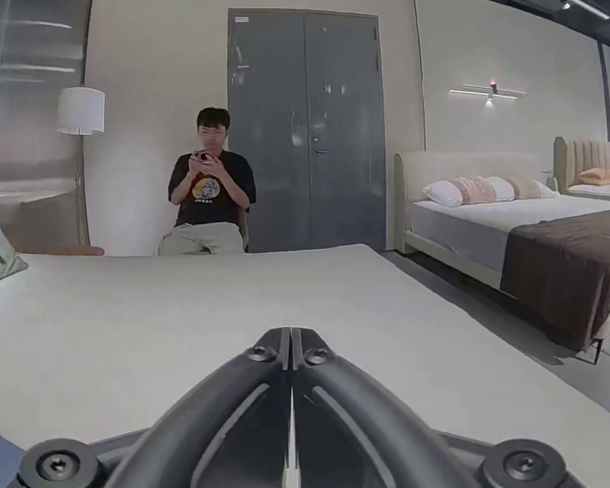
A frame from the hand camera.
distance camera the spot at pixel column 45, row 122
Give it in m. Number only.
1.867
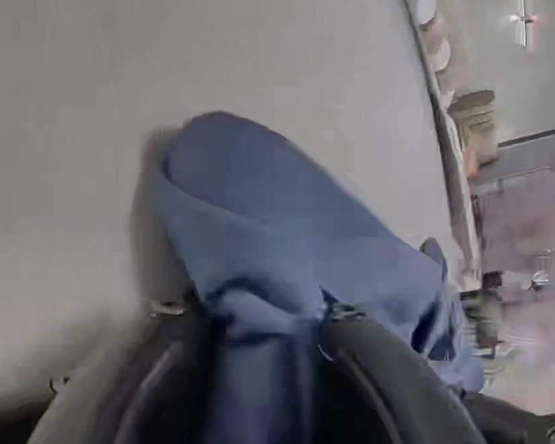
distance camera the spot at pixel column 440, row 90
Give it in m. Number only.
3.365
